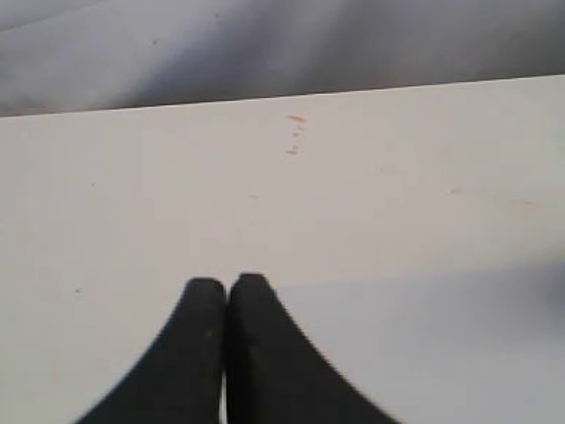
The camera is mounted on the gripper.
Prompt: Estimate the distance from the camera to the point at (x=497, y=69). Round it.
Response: 89 cm

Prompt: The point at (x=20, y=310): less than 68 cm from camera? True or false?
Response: True

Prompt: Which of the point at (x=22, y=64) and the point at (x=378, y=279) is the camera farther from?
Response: The point at (x=22, y=64)

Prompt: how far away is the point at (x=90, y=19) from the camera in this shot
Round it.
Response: 79 cm

